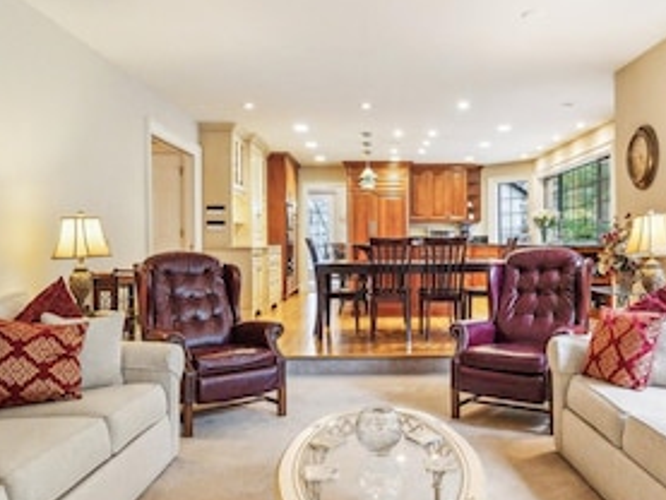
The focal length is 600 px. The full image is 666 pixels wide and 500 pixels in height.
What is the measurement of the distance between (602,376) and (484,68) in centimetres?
338

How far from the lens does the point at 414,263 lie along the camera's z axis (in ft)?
19.3

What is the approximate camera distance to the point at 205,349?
13.2ft

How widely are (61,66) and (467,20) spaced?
2.94 meters

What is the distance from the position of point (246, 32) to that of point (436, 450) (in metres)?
3.52

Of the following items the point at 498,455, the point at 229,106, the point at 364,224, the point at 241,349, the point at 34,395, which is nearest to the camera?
the point at 34,395

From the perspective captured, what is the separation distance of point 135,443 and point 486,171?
981cm

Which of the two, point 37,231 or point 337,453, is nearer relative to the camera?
point 337,453

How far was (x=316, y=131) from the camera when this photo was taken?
8.36 meters

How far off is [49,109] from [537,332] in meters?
3.72

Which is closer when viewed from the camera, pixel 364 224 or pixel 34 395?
pixel 34 395

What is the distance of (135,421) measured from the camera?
2768 millimetres

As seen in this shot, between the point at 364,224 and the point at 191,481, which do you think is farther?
the point at 364,224

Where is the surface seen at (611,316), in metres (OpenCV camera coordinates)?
(1.44, 0.34, 2.95)

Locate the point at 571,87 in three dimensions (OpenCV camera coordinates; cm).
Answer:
(246, -164, 601)

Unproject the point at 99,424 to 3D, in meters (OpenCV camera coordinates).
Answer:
(-0.92, 0.71, 2.46)

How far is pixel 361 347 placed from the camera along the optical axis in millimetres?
5592

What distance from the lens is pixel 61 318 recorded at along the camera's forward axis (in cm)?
314

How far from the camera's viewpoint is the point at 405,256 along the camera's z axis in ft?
19.5

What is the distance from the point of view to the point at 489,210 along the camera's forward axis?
11.4 m

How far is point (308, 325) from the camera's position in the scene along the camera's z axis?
23.3 ft

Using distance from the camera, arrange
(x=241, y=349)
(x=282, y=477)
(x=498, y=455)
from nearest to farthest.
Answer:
(x=282, y=477), (x=498, y=455), (x=241, y=349)

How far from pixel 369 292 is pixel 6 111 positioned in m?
3.59
